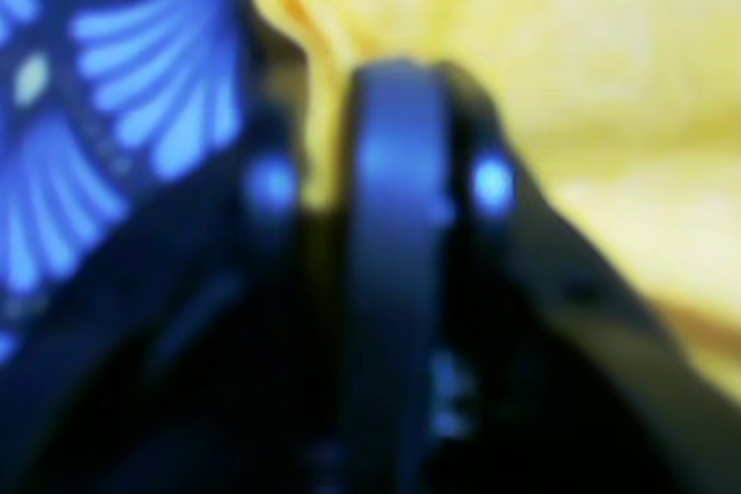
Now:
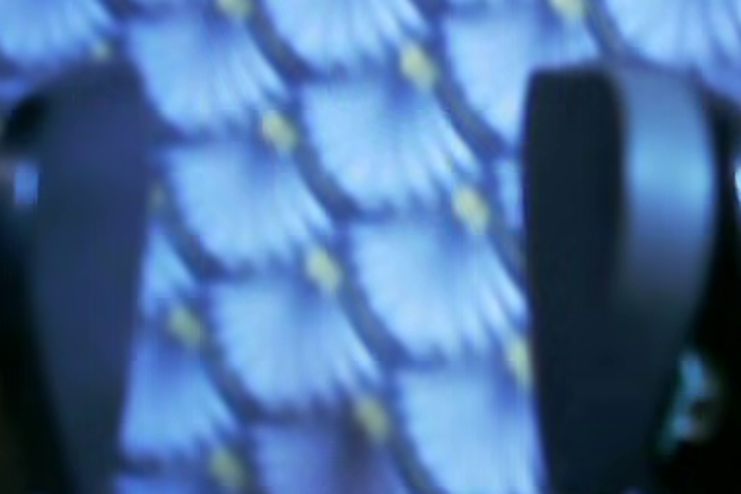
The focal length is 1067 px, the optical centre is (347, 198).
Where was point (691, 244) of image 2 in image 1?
moved
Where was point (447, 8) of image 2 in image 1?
out of view
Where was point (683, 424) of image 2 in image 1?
on the gripper
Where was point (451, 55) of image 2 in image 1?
out of view
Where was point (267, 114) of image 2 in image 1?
out of view
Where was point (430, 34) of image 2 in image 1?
out of view
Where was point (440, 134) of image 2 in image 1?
out of view
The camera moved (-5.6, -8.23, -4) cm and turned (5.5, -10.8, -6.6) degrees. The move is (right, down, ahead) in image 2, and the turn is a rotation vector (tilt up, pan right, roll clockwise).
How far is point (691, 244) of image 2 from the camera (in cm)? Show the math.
In image 1: it moved, so can't triangulate
Depth ≈ 8.7 cm
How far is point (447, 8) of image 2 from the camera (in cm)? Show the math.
In image 1: out of view, so can't triangulate
Depth ≈ 19.3 cm
